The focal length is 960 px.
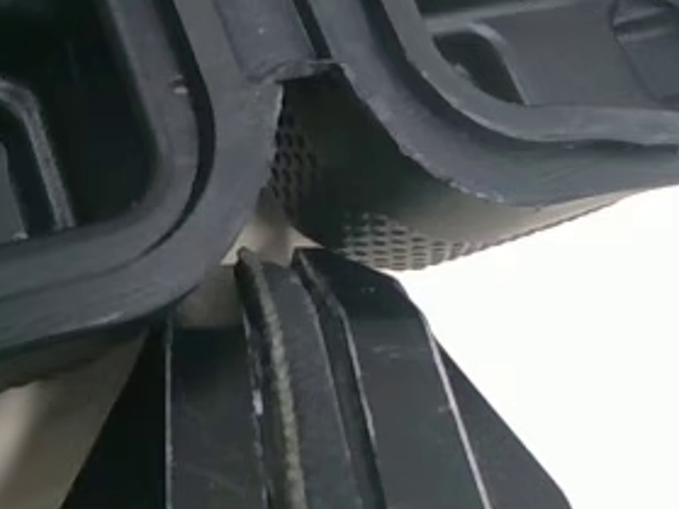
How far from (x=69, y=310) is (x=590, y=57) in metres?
0.08

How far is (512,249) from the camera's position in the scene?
0.383 ft

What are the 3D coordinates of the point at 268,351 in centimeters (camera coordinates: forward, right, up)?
(7.5, -0.6, -0.8)

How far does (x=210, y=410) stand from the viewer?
2.71 inches

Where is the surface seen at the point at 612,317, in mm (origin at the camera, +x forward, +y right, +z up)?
(120, 32, -7)

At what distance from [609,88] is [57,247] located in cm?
7.5

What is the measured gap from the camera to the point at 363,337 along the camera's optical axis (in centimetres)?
7.9

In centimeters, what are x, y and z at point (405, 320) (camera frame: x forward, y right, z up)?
(8.3, 0.5, -0.5)

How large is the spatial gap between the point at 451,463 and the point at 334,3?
4.0 centimetres

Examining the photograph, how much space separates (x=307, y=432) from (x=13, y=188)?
3.9 centimetres

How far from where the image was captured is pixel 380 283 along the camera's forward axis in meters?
0.09

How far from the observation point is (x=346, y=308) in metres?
0.08

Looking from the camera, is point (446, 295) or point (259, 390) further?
point (446, 295)

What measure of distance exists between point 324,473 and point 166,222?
0.067 feet

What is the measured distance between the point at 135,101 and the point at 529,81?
0.05 m

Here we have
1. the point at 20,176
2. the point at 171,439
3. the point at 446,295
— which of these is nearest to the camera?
the point at 171,439

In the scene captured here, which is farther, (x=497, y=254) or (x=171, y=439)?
(x=497, y=254)

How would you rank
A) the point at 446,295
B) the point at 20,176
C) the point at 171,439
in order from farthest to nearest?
the point at 446,295 → the point at 20,176 → the point at 171,439

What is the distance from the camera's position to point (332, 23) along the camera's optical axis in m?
0.08

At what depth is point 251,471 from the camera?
0.209 ft

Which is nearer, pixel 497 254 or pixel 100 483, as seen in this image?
pixel 100 483

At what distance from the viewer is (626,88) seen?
118 millimetres

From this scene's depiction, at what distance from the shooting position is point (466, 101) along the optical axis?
82 millimetres
